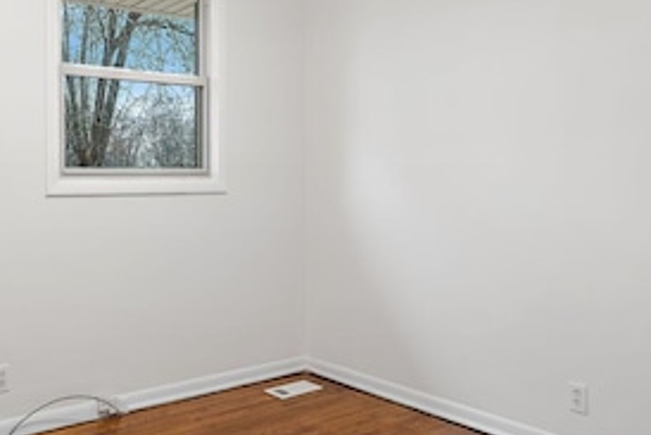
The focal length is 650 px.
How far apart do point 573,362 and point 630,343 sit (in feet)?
0.85

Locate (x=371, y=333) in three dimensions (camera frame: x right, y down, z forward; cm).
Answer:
(23, 67, 399)

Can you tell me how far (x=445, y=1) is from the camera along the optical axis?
11.7 feet

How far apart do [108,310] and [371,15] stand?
2.27m

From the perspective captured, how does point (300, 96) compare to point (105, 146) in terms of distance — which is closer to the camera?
point (105, 146)

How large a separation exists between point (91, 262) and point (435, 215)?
6.05 feet

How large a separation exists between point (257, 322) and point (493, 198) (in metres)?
1.55

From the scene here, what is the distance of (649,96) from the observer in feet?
9.69

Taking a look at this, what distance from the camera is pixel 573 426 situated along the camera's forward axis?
324 cm

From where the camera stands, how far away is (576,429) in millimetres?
3238

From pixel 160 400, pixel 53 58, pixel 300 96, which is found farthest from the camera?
pixel 300 96

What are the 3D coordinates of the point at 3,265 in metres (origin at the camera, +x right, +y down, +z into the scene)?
(-1.53, 0.23, 2.85)

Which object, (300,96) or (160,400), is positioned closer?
(160,400)

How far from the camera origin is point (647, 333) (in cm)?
303

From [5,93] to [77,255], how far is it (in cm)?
88

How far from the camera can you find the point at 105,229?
128 inches

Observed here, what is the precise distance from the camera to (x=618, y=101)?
9.96ft

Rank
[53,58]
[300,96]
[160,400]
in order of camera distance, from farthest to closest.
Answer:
[300,96] > [160,400] > [53,58]

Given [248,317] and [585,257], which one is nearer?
[585,257]

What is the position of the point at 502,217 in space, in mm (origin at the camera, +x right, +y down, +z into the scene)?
(814, -11, 3433)

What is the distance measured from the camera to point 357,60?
3.98 meters

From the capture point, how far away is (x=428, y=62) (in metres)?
3.66

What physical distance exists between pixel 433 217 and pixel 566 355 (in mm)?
896
